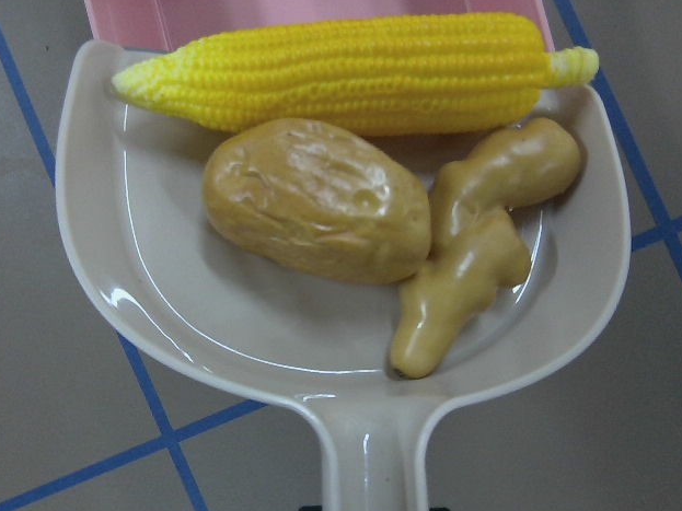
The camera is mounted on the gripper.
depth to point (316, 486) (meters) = 0.384
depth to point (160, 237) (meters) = 0.200
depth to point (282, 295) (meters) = 0.202
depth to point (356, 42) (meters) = 0.188
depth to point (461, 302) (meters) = 0.192
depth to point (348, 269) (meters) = 0.186
